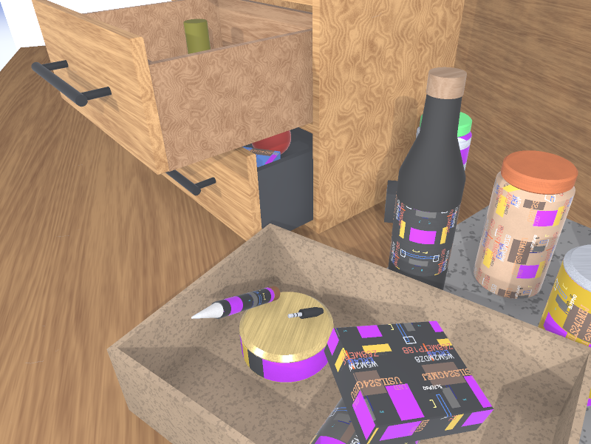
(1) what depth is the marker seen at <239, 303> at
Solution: The range from the camera to the marker seen at <239, 303> is 37.9 cm.
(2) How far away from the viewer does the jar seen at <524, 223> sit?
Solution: Measured from the camera, the jar seen at <524, 223> is 43.3 cm away.
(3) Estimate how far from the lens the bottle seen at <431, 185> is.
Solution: The bottle seen at <431, 185> has a depth from the camera of 40.7 cm.
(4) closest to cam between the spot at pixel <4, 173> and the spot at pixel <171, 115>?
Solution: For the spot at pixel <4, 173> versus the spot at pixel <171, 115>, closer to the camera is the spot at pixel <171, 115>.
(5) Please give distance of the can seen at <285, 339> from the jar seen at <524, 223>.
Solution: Measured point to point, the can seen at <285, 339> and the jar seen at <524, 223> are 24.4 cm apart.
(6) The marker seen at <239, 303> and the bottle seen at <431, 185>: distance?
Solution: Measured in 3D, the distance from the marker seen at <239, 303> to the bottle seen at <431, 185> is 19.3 cm.
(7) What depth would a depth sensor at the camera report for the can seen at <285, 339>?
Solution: In this image, the depth of the can seen at <285, 339> is roughly 40.2 cm.
